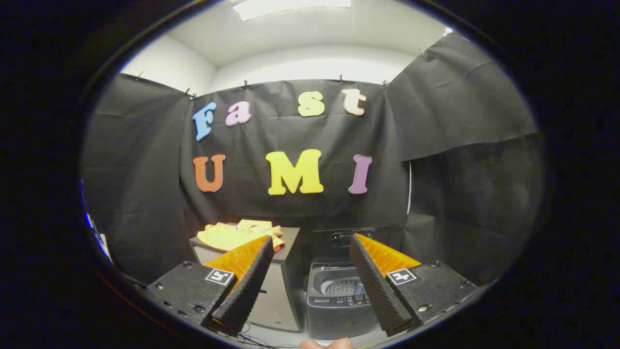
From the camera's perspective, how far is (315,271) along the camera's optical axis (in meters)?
0.59

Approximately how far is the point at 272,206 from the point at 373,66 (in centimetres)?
162.1

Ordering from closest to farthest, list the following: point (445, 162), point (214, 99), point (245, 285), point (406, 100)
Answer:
point (245, 285) < point (445, 162) < point (406, 100) < point (214, 99)

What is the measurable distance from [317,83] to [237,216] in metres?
1.29

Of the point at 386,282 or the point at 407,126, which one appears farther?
the point at 407,126

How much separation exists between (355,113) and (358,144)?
0.843ft

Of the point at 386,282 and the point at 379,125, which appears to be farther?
the point at 379,125

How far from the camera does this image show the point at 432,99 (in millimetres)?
573

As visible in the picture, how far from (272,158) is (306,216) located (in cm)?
49.9

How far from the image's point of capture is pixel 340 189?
1021 millimetres

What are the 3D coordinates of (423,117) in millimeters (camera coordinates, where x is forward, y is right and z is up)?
(691, 650, 402)

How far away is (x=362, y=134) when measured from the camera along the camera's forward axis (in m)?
1.01

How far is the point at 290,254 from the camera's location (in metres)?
0.46

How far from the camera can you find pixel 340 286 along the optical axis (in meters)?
0.52

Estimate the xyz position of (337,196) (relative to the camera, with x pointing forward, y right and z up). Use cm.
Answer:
(102.4, 15.3, -15.3)

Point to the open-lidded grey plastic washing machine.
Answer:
(338, 303)

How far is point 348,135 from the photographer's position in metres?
1.00

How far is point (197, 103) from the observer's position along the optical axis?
964 mm
